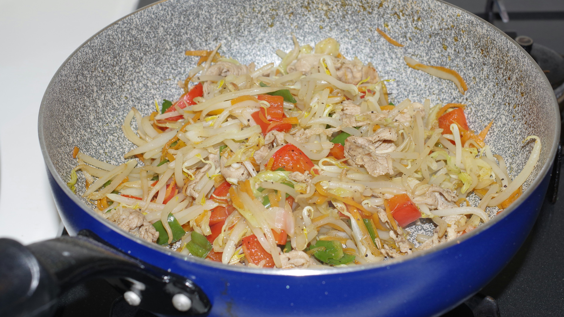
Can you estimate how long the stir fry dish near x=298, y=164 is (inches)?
around 9.7 inches

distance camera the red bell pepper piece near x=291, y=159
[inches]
around 10.7 inches

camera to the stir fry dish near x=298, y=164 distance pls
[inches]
around 10.7 inches

